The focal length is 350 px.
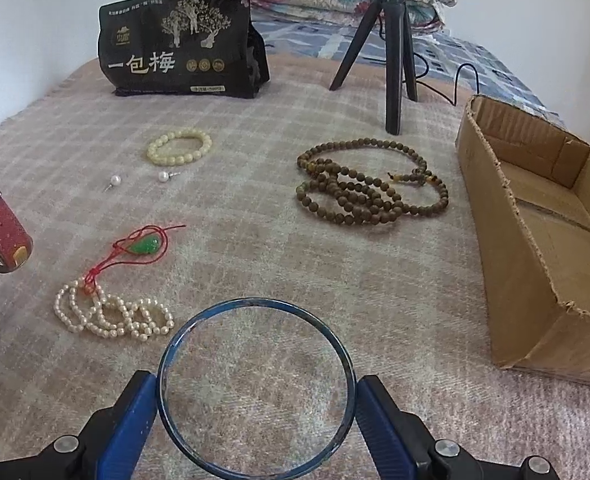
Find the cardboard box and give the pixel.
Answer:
[576, 254]

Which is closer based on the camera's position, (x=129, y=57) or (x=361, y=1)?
(x=129, y=57)

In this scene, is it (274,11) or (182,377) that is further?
(274,11)

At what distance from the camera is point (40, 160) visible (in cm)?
30.0

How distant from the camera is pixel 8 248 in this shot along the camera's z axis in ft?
0.484

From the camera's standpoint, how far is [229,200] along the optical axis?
24.4 centimetres

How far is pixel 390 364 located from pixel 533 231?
185mm

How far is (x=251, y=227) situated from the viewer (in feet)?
0.735

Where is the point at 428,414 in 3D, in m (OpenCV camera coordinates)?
(0.065, 0.079, 0.140)

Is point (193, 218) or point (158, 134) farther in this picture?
point (158, 134)

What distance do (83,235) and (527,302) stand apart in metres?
0.275

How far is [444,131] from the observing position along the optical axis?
14.39 inches

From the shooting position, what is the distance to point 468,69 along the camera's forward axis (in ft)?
2.457

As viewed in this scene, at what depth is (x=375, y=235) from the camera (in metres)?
0.224

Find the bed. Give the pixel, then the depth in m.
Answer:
[362, 288], 0.193 m

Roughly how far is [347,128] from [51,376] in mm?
331

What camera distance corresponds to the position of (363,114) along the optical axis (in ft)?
1.241

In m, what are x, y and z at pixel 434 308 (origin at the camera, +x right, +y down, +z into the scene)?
(0.080, 0.037, 0.184)

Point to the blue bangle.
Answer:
[255,391]

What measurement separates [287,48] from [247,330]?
0.657m
